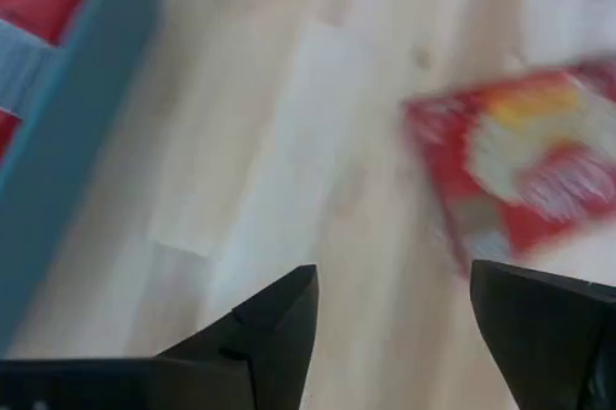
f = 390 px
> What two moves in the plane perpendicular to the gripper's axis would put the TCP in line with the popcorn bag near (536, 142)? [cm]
10.2 centimeters right, 1.3 centimeters up
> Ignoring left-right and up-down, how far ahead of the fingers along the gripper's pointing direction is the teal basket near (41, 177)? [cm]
5.2 centimeters
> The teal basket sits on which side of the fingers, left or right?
left
